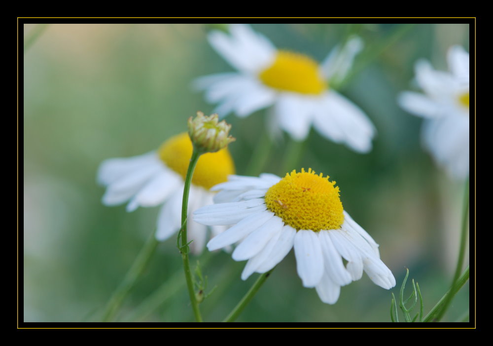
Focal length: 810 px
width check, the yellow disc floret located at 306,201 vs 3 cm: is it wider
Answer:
no
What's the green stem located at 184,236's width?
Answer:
0.1 cm
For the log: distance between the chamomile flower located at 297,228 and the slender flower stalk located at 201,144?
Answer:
1.8 cm
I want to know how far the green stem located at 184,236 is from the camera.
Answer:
11.3 cm
